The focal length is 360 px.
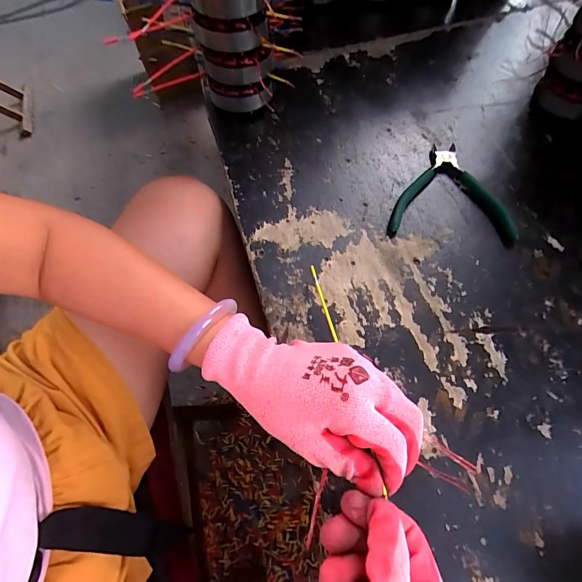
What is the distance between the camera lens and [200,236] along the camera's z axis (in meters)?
0.452

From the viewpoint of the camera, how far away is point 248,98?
47.1cm

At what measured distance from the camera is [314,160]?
453 mm

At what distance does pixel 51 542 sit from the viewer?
274mm

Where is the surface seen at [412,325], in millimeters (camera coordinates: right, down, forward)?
(115, 33, 344)

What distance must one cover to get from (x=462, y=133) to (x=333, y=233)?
23.4 centimetres

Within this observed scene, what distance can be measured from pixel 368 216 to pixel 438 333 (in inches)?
5.93

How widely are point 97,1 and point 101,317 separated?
224.7 centimetres

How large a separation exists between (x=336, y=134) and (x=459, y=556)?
455 mm

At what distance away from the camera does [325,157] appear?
17.93 inches

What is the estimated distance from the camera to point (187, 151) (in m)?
1.350

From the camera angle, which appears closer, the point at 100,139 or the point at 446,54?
the point at 446,54

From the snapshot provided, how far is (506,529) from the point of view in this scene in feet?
0.872

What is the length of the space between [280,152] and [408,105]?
0.643ft

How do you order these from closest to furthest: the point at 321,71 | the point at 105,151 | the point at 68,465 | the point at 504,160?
the point at 68,465, the point at 504,160, the point at 321,71, the point at 105,151

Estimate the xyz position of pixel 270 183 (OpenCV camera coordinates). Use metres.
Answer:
(-0.024, -0.129, 0.433)

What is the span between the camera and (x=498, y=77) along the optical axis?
0.481m

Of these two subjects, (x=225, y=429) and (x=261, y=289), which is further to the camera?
(x=225, y=429)

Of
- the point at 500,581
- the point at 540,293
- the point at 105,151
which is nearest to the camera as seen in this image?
the point at 500,581

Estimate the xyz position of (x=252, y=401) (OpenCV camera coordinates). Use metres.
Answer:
(-0.026, 0.073, 0.237)

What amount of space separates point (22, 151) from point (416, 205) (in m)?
1.657

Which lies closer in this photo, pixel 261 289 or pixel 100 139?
pixel 261 289

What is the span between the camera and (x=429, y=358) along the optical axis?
32.9cm
